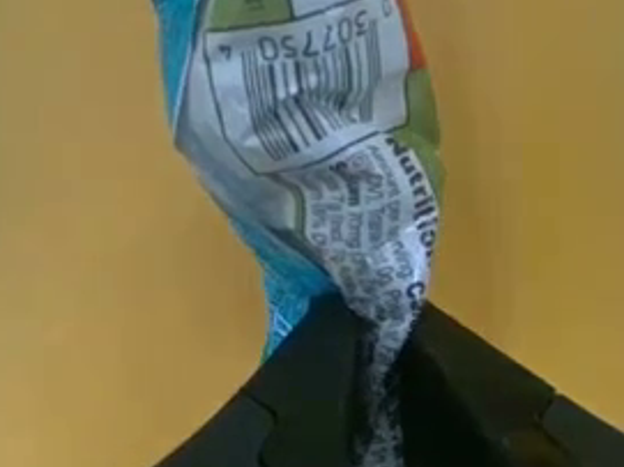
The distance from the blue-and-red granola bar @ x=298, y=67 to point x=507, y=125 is 62 mm.
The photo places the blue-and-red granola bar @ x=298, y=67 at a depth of 88 mm.
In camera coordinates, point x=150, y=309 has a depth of 145 mm.
